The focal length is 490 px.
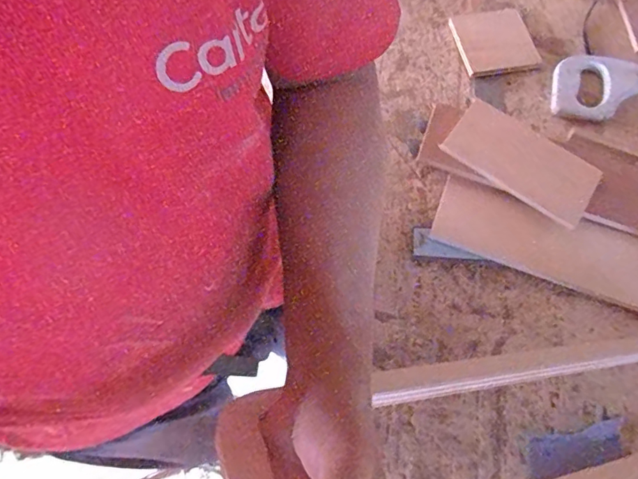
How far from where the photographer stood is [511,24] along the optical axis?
0.647 metres

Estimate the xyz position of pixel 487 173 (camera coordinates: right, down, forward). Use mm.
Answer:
(193, -75, 536)

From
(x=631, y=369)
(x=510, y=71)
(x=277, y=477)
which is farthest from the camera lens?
(x=510, y=71)

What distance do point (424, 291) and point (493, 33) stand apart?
382 millimetres

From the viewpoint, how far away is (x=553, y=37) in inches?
25.20

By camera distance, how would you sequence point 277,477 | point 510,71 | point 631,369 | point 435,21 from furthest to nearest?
point 435,21, point 510,71, point 631,369, point 277,477

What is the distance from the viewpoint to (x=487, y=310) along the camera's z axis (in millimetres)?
528

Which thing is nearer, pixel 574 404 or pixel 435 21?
pixel 574 404

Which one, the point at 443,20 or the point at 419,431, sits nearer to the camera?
the point at 419,431

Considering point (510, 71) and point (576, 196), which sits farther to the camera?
point (510, 71)

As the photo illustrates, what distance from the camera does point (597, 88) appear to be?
587 millimetres

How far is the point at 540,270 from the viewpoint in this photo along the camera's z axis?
1.711ft

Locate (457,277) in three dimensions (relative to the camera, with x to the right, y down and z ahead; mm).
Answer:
(158, 42, 541)

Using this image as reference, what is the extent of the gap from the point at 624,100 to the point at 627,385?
0.352 metres

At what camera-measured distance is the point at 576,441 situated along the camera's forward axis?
0.474m

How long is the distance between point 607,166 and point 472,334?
258mm

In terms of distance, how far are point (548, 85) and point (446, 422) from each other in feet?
1.444

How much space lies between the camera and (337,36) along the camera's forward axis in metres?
0.330

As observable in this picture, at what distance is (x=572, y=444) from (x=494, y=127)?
0.351 m

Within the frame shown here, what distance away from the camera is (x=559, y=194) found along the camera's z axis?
1.708 ft

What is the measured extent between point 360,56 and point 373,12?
30 mm

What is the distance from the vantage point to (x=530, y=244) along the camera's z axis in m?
0.526

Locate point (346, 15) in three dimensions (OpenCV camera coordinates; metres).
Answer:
(0.019, -0.151, 0.320)
